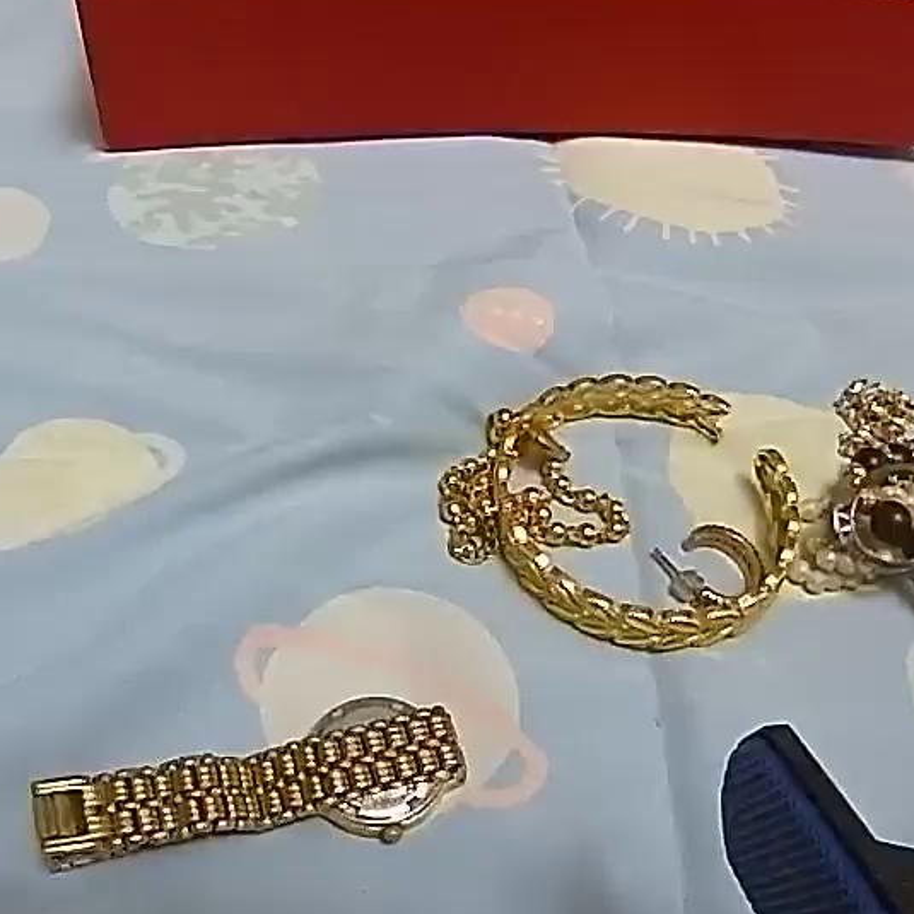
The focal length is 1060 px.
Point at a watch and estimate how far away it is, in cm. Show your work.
Location: (251, 791)
Opposite edges: (31, 797), (467, 763)
Size in the image = sqrt((467 - 31)^2 + (797 - 763)^2) = 437 px
True size ≈ 6.8 cm
Distance = focal length * true size / size in the image = 1060 * 6.8 / 437 = 16.5 cm
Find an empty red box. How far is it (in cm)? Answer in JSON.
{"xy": [525, 62], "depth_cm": 24.7}
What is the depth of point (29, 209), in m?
0.25
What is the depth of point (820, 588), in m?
0.18
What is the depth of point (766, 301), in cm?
22.6
